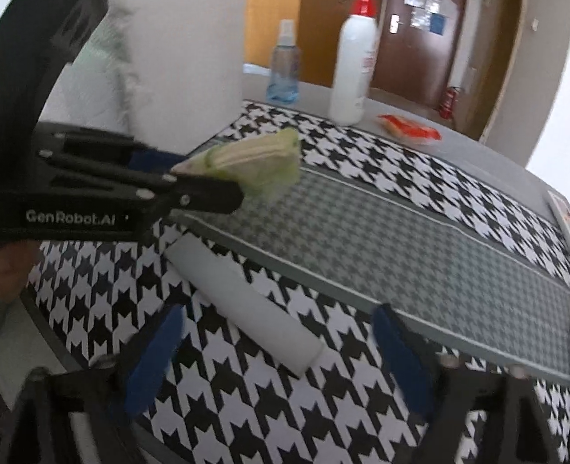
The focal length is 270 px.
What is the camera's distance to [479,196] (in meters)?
0.251

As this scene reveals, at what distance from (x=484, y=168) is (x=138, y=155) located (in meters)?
0.413

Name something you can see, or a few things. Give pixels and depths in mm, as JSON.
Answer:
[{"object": "grey roll", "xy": [250, 298], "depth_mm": 140}]

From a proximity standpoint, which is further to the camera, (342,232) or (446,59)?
(446,59)

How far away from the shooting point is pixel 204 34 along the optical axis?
7.39 inches

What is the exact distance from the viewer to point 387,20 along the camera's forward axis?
250.7cm

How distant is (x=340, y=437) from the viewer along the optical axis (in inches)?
3.88

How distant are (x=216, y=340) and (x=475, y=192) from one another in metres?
0.301

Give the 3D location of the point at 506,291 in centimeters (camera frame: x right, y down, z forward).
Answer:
(17.9, 4.8, 16.2)

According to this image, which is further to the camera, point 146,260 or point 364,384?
point 146,260

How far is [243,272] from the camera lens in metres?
0.161

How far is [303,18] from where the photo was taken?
1089 millimetres

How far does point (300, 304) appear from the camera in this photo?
0.150 meters

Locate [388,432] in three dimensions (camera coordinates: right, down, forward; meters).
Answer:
(0.052, 0.098, 0.100)

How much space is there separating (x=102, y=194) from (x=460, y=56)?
3.890 m

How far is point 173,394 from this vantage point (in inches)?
4.18

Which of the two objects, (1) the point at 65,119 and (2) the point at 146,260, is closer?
(2) the point at 146,260

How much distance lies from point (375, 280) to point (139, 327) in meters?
0.144
